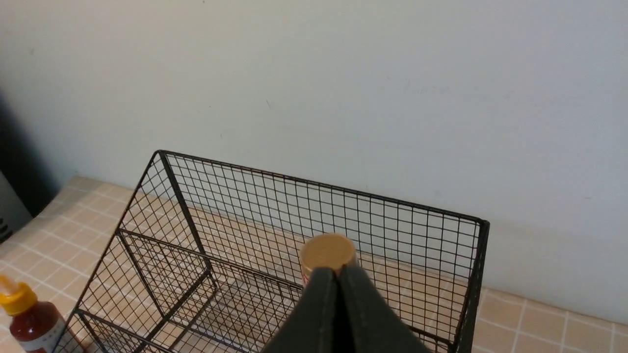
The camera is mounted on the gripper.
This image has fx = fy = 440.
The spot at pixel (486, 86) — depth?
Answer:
About 0.458 m.
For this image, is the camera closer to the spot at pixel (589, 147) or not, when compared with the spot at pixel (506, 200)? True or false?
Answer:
true
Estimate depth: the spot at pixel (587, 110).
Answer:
Depth: 0.432 m.
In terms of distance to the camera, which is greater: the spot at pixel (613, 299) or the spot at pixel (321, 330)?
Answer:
Farther: the spot at pixel (613, 299)
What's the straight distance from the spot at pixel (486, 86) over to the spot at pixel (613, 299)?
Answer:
Roughly 0.320 m.
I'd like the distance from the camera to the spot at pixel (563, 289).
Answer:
About 0.574 m.
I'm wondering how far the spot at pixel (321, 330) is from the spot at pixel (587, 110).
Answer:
Best guess: 0.443 m.
